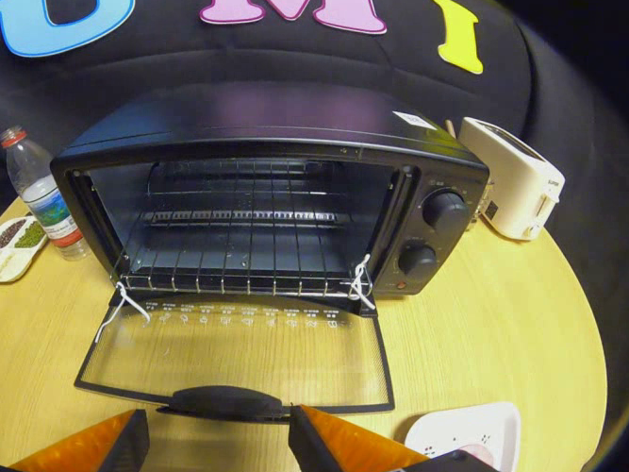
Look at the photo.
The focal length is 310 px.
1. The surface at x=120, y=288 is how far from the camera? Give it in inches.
10
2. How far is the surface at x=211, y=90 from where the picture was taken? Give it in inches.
13
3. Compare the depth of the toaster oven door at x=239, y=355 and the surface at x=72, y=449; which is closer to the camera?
surface at x=72, y=449
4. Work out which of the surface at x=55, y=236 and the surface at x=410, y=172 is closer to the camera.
surface at x=410, y=172
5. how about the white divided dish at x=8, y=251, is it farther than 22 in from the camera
no
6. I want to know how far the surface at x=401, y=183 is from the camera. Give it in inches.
9
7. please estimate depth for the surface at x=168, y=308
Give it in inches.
11
